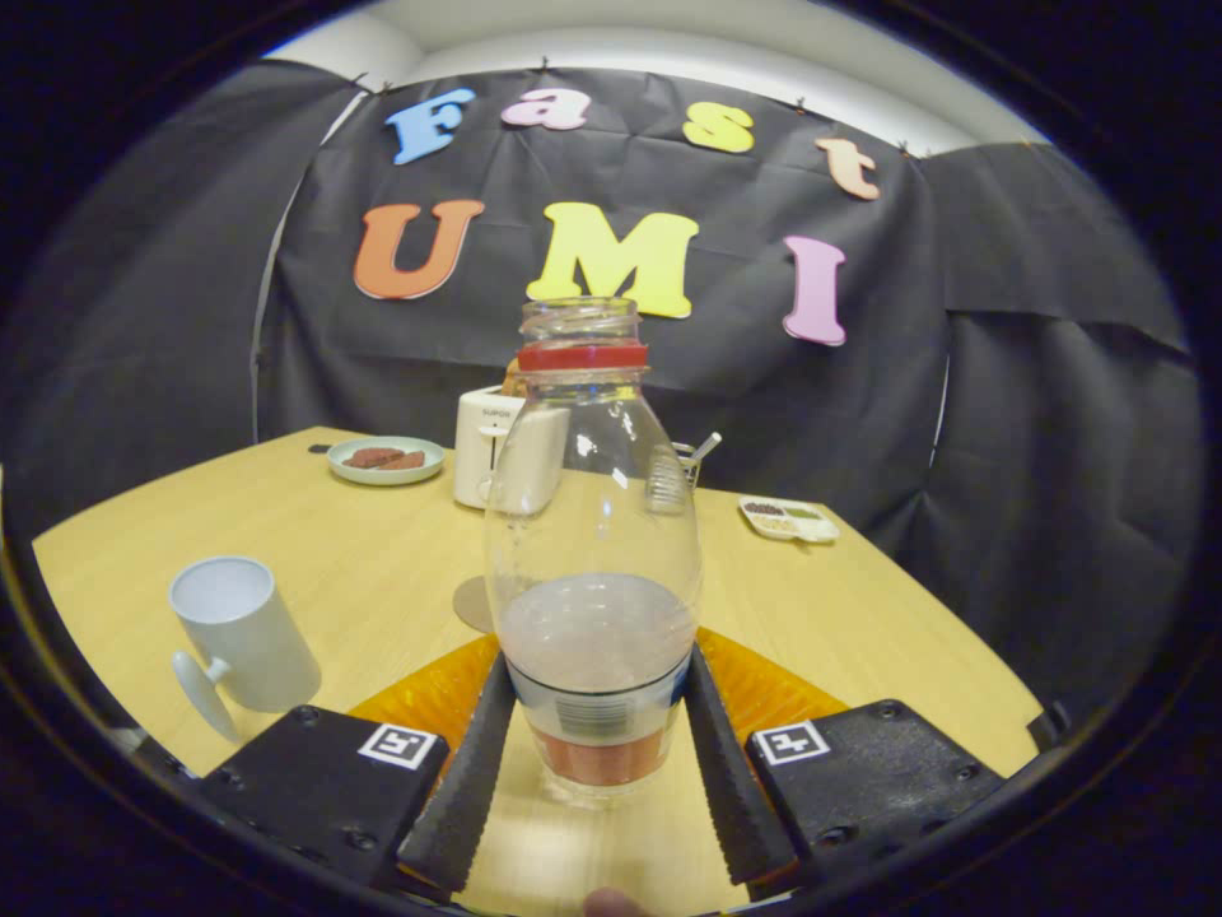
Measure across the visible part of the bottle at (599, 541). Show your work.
Physical size ≈ 5.5 cm
Opposite edges: (485, 541), (696, 541)
Size in pixels = 696 − 485 = 211 px
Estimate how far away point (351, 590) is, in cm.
29.1
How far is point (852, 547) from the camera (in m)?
0.506
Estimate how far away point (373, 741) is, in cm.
6.0
